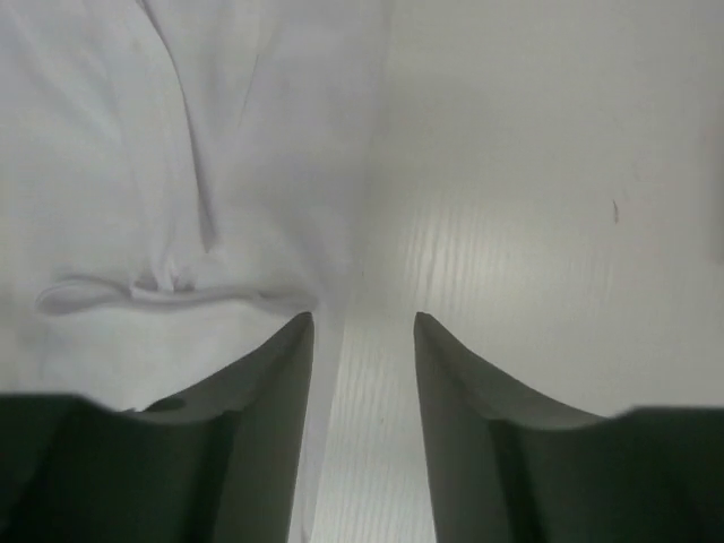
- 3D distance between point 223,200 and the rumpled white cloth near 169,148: 44 mm
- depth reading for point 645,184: 263 mm
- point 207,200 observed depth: 266 mm
